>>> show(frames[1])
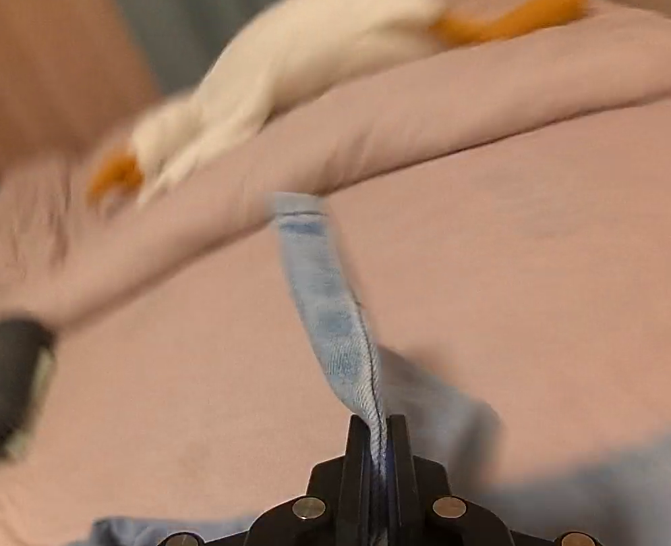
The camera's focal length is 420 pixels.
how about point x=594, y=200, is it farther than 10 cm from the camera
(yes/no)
Yes
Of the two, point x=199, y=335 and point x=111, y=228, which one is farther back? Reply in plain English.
When point x=199, y=335 and point x=111, y=228 are compared by camera distance, the farther is point x=111, y=228.
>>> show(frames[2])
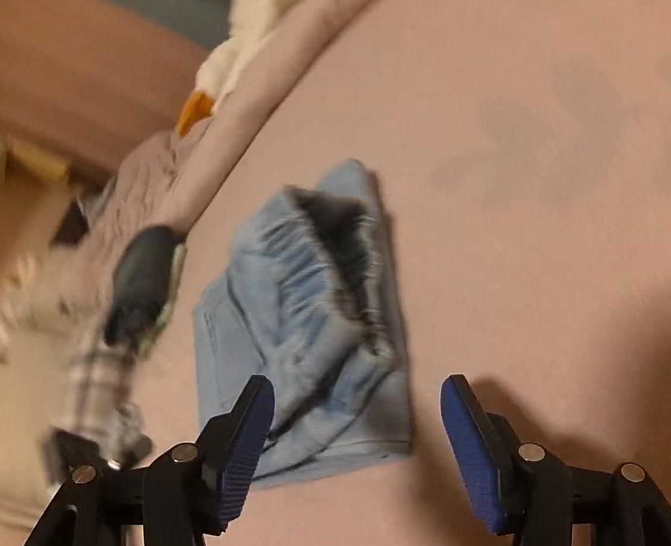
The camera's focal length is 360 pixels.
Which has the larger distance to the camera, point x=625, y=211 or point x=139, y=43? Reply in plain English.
Seen from the camera, of point x=625, y=211 and point x=139, y=43 the further one is point x=139, y=43.
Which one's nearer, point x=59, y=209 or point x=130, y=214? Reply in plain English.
Comparing point x=59, y=209 and point x=130, y=214, the smaller distance from the camera belongs to point x=130, y=214.
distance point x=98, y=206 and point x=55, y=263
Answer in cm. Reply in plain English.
Point x=98, y=206 and point x=55, y=263 sit about 29.6 cm from each other.
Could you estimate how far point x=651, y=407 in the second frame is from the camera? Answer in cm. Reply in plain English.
Seen from the camera, point x=651, y=407 in the second frame lies at a depth of 7.3 cm.
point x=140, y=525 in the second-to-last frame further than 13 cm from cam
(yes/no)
Yes
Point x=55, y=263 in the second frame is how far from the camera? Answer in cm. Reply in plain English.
Relative to the camera, point x=55, y=263 in the second frame sits at a depth of 115.2 cm.
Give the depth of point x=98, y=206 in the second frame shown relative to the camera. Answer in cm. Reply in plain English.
The distance from the camera to point x=98, y=206 in the second frame shown is 127.5 cm.
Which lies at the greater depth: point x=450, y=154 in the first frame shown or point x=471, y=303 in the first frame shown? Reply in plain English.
Between point x=450, y=154 in the first frame shown and point x=471, y=303 in the first frame shown, the greater distance from the camera belongs to point x=450, y=154 in the first frame shown.
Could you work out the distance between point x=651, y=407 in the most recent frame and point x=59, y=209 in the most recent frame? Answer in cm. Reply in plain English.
As the crow flies, point x=651, y=407 in the most recent frame to point x=59, y=209 in the most recent frame is 207.4 cm.
